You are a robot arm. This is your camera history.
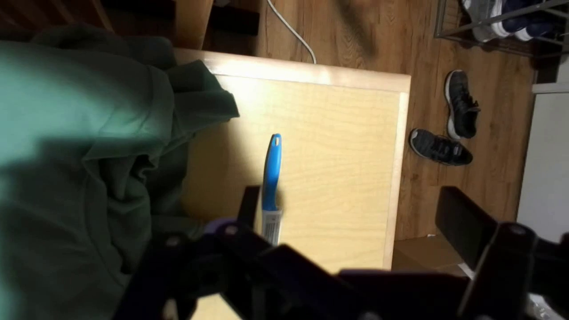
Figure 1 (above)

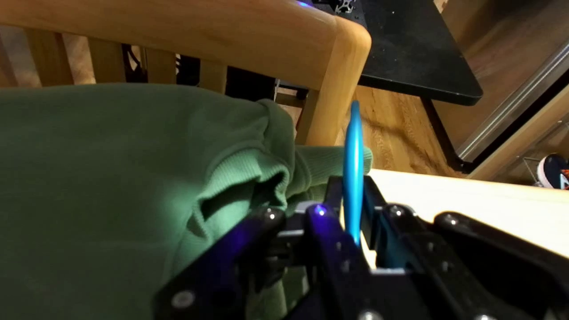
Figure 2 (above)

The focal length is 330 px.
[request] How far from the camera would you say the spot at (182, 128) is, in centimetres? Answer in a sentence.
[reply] I'd estimate 19.1 centimeters.
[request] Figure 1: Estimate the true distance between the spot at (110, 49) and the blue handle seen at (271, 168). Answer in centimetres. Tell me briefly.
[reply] approx 19.8 centimeters
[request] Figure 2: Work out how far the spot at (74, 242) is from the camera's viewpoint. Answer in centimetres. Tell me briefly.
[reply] 14.3 centimeters, roughly.
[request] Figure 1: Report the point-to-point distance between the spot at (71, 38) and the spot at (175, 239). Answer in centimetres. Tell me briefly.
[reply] Approximately 26.7 centimeters.
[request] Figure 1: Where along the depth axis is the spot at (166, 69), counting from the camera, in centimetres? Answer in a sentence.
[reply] Its depth is about 31.6 centimeters.
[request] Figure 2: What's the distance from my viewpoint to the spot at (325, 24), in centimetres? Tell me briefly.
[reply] Maybe 24.6 centimeters.
